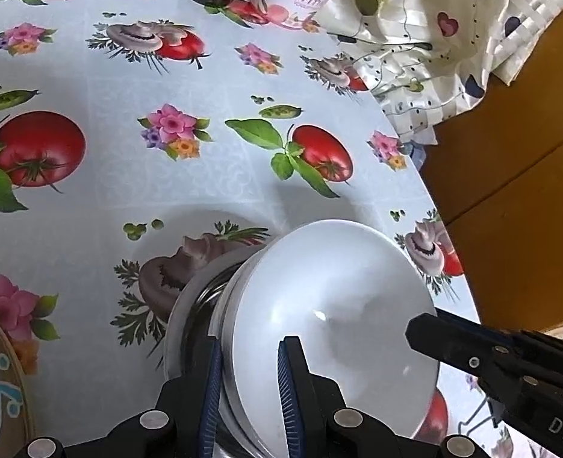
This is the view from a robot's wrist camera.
[INFO] point (242,4) depth: 44.2 centimetres
[INFO] farther object (point (121,231) | the steel bowl at (198,316)): point (121,231)
[INFO] point (50,217) depth estimate: 18.9 centimetres
[INFO] straight-line distance point (50,217) to the steel bowl at (198,316): 11.0 centimetres
[INFO] point (498,146)/point (320,59) farther from lens: point (498,146)
[INFO] point (401,317) depth value: 17.9 centimetres
